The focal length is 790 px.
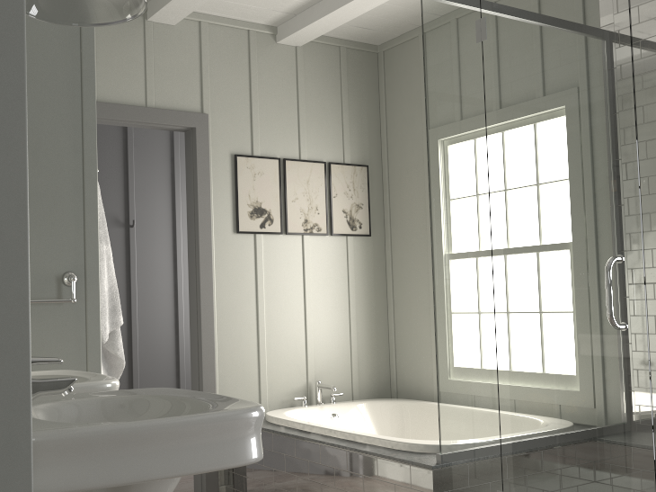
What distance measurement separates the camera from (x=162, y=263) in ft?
18.7

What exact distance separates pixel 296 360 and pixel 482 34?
2.42 metres

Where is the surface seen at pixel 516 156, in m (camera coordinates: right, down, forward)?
(0.65, -0.31, 2.85)

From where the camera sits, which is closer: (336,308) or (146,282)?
(336,308)

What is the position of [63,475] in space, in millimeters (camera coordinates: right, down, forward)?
(-456, 395, 1329)

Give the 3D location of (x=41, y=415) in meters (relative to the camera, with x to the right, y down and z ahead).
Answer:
(-0.64, 0.38, 1.73)

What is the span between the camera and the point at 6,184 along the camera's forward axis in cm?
115

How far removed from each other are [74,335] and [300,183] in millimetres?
2190

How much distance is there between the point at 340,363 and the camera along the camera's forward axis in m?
4.95

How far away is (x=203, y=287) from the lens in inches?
173

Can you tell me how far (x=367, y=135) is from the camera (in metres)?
5.23

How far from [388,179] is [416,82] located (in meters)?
0.64

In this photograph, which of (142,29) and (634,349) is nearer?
(634,349)

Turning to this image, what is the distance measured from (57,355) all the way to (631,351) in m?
1.98

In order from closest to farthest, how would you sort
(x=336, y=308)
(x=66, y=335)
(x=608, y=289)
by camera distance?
(x=608, y=289) < (x=66, y=335) < (x=336, y=308)

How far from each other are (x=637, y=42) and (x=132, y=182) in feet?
12.7

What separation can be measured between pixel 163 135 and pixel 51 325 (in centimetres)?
309

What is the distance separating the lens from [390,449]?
3441 mm

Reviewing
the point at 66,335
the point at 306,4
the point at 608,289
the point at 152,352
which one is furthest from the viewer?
the point at 152,352

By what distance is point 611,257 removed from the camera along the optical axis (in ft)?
8.17

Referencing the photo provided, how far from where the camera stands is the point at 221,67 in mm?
4614

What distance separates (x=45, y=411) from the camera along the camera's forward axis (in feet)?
5.73

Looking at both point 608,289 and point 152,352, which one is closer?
point 608,289
